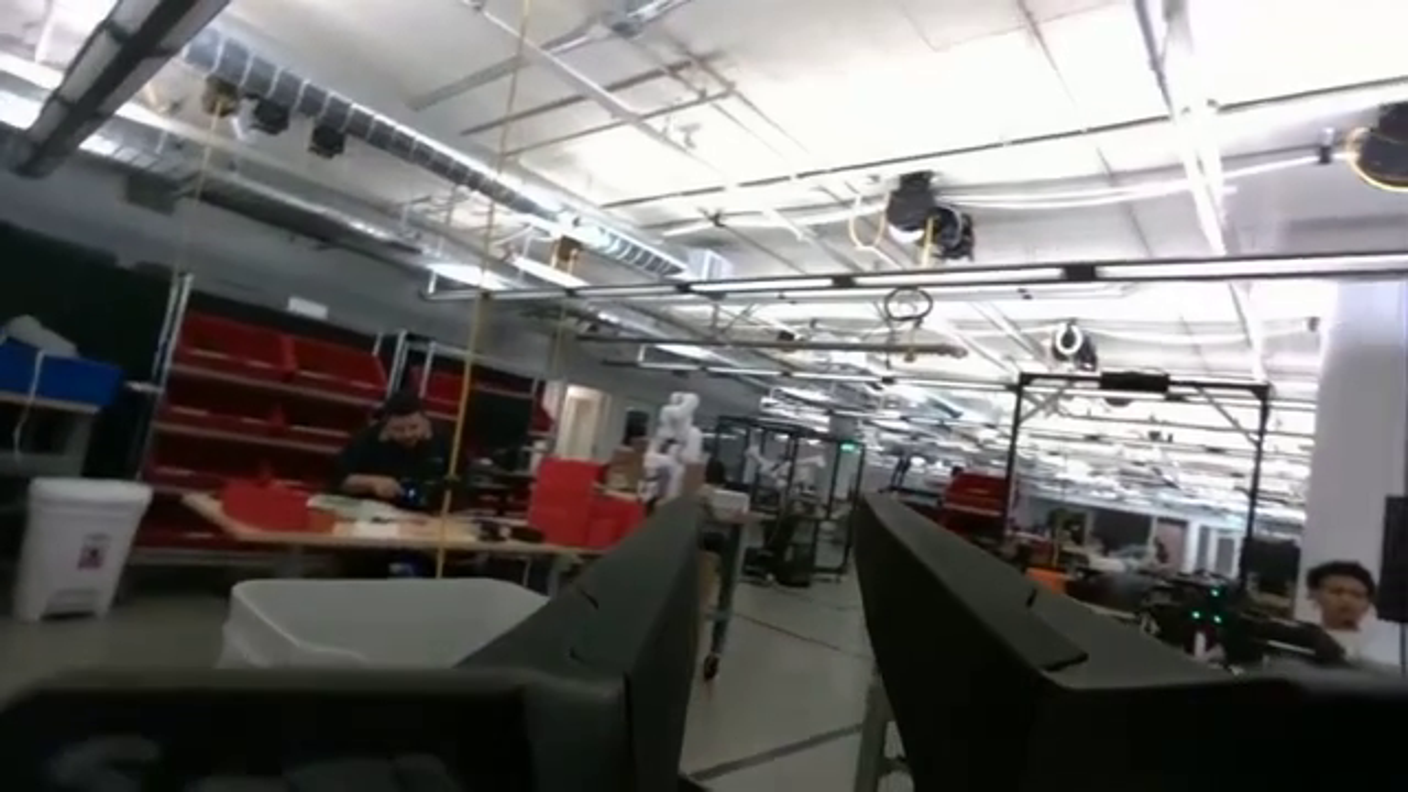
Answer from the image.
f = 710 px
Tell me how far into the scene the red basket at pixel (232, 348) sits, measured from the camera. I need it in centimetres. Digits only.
347.2
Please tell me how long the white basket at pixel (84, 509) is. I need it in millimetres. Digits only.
554
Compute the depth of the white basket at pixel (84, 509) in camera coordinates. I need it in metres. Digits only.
2.896
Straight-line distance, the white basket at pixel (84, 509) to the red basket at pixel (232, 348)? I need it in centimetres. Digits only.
93.6
